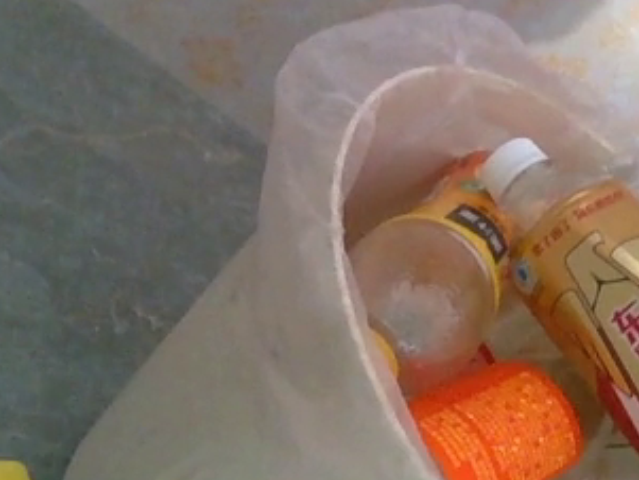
true distance point 15,120 to point 482,275	40.3 cm.
camera proximity point 73,272 vs point 610,466	Point 610,466.
nearer item, point 136,202 vs point 482,275	Point 482,275.
point-to-point distance point 610,466–point 243,338	17.4 cm.
